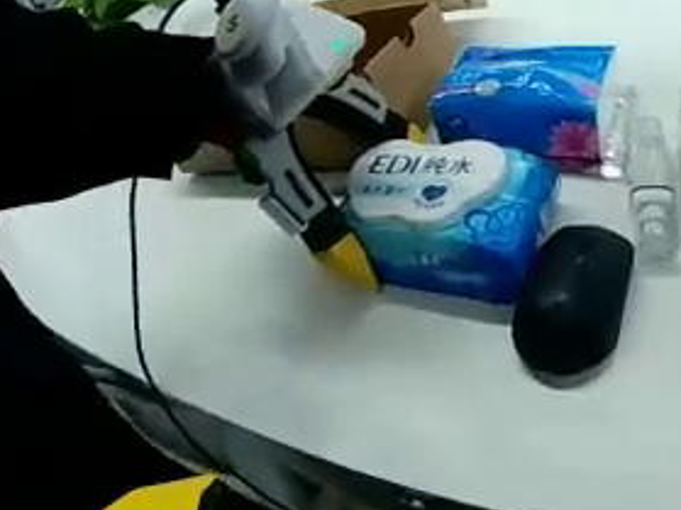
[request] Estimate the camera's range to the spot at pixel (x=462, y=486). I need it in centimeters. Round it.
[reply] 24 cm
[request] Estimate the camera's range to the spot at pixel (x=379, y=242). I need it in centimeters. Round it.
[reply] 32 cm
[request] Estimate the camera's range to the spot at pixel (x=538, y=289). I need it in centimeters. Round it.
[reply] 26 cm
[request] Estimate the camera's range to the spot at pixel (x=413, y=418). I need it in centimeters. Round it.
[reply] 28 cm
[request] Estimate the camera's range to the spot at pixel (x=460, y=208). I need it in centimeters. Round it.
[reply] 29 cm
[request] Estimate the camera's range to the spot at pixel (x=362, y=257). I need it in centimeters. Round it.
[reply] 34 cm
